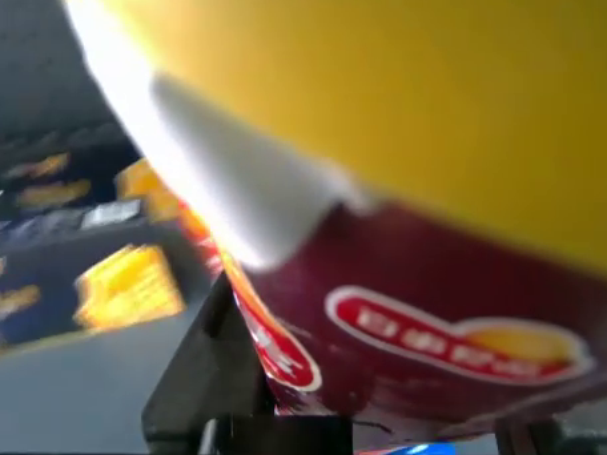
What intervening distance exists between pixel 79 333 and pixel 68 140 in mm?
160

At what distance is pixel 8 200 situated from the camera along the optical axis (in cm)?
39.2

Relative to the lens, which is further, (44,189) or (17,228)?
(44,189)

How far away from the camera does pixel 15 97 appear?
0.378 metres

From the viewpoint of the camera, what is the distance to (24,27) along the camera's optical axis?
0.349m

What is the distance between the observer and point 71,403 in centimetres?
30.6

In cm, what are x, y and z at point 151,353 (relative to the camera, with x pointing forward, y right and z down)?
(33.2, -11.2, 9.4)

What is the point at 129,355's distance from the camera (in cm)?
33.1

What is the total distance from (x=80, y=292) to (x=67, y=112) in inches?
6.79

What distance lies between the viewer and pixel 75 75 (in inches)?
14.93

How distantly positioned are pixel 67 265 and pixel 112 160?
0.411 ft

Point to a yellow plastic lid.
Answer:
(471, 120)

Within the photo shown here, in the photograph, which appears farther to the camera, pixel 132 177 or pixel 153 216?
pixel 132 177

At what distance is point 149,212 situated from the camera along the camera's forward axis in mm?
301

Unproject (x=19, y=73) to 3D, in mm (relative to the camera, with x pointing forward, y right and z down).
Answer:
(368, -227, -123)

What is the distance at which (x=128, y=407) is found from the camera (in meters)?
0.301

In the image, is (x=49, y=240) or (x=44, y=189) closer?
(x=49, y=240)

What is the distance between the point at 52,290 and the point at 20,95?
178 millimetres
